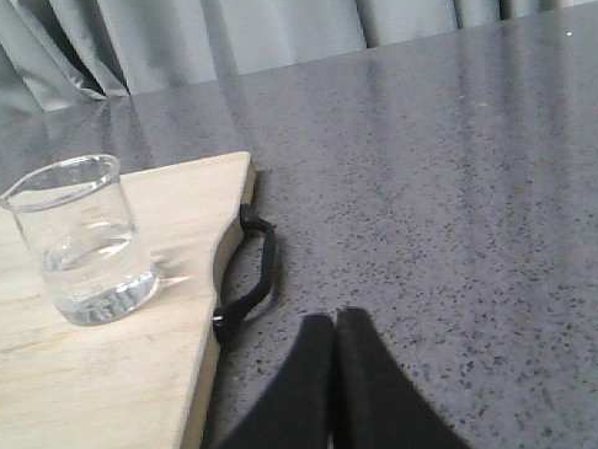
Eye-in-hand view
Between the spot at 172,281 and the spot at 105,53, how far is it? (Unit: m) 0.521 m
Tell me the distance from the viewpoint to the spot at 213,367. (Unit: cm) 24.2 cm
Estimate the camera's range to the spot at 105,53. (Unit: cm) 72.2 cm
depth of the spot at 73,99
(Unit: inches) 29.5 in
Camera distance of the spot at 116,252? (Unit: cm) 26.1 cm
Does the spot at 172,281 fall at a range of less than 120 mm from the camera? No
